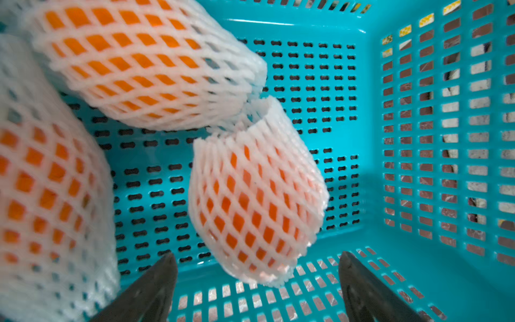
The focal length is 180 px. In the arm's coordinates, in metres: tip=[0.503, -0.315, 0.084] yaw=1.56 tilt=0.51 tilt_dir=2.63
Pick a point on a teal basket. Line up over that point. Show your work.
Teal basket: pixel (417, 83)
Going straight down, the gripper lands at: (238, 221)
Offset right in the image ≈ 0.141 m
Offset up in the image ≈ 0.107 m
Image right, in the arm's axes = (cos(yaw), sin(yaw)) = (cos(1.56), sin(1.56)) = (0.011, 1.000)
Image up, in the arm's axes = (-sin(yaw), cos(yaw)) = (-1.000, 0.011)
Move = offset right * image right + offset up * image up = 0.141 * (0.011, 1.000) + 0.107 * (-1.000, 0.011) = (-0.105, 0.142) m
Goal = tip + move = (0.503, -0.315) + (-0.105, 0.142) = (0.398, -0.173) m
Distance to move = sqrt((-0.105)^2 + 0.142^2) = 0.177 m
Lined up already (within 0.02 m)? 0.177 >= 0.02, so no
